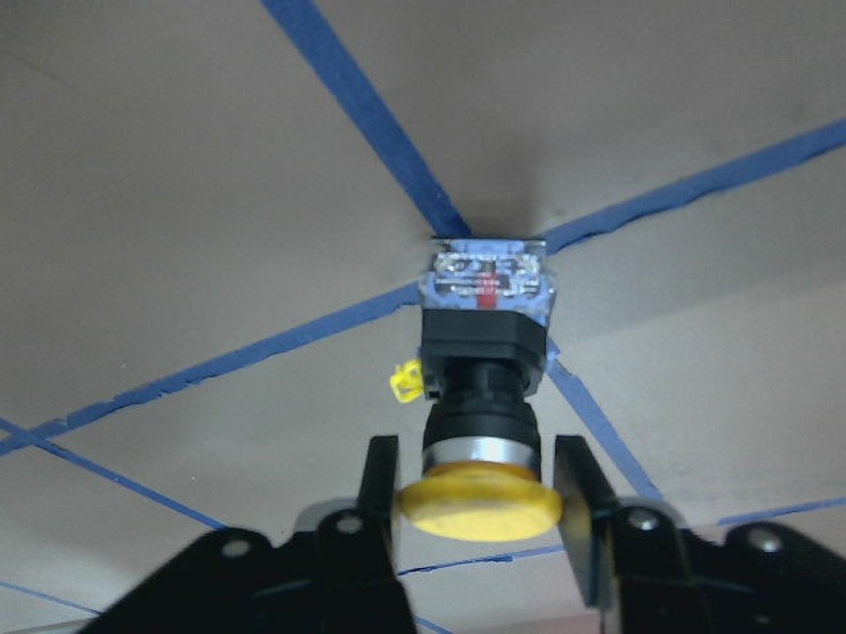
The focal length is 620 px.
What left-right shift would put the TCP in line with the yellow cap at (465, 501)? Measure in m.
Left: 0.004 metres.
